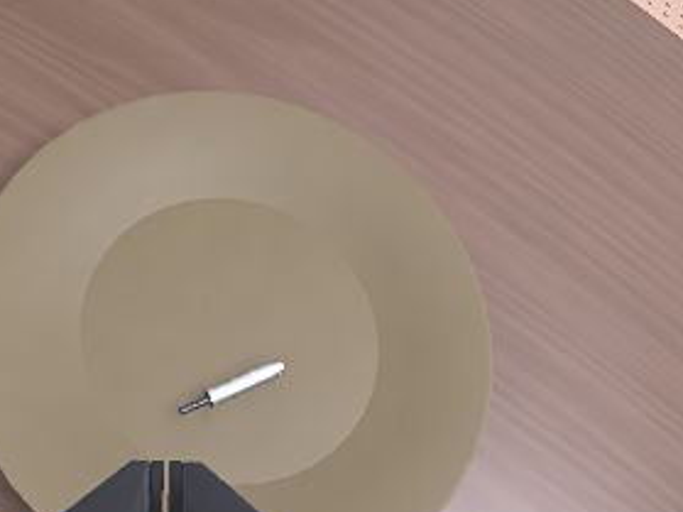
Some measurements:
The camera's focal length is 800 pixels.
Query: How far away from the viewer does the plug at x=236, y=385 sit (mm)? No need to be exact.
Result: About 339 millimetres.
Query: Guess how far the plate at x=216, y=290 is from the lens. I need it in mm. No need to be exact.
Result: The depth is 365 millimetres.
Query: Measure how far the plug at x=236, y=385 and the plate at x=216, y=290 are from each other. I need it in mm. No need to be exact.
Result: Straight line: 49 millimetres.
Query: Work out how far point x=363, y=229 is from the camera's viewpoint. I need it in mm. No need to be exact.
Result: Approximately 400 millimetres.
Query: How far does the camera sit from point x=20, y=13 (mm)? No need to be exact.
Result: About 406 millimetres from the camera.
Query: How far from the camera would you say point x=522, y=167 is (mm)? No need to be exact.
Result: Estimated at 469 millimetres.
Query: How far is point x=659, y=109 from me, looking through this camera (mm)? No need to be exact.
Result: Point x=659, y=109 sits about 543 millimetres away.
